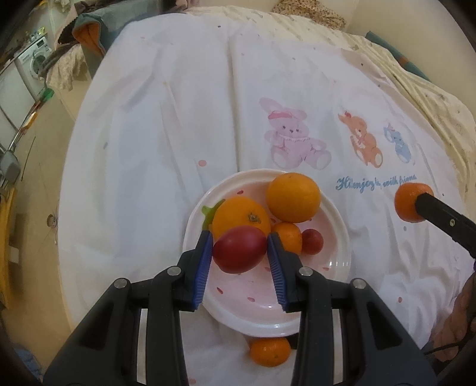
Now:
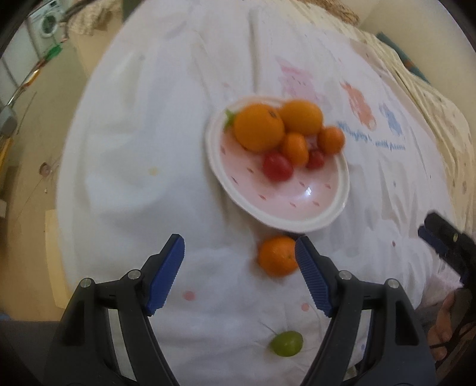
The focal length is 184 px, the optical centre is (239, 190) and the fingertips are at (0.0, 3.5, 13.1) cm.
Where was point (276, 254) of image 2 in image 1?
[267, 352]
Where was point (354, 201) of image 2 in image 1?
[357, 271]
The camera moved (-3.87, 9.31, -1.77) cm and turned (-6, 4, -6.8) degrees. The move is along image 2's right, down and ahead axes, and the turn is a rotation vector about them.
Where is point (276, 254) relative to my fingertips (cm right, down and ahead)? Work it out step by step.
In image 1: (267, 352)
Lens distortion: too large to triangulate
Estimated depth ≈ 16.3 cm
Right of the camera ≈ 3.5 cm
Down from the camera ≈ 6.0 cm
From the fingertips = (right, down, depth) − fingertips = (3.5, 6.0, 16.3) − (0.0, 3.5, 13.1) = (3.5, 2.5, 3.2) cm
Is that point where the fingertips would close? no
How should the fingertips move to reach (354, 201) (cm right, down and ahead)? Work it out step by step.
In image 1: (357, 271)
Lens distortion: too large to triangulate
Estimated depth ≈ 23.9 cm
Right of the camera ≈ 17.5 cm
Down from the camera ≈ 1.6 cm
From the fingertips = (right, down, depth) − fingertips = (17.5, 1.6, 23.9) − (0.0, 3.5, 13.1) = (17.5, -1.9, 10.8) cm
Is that point where the fingertips would close? no
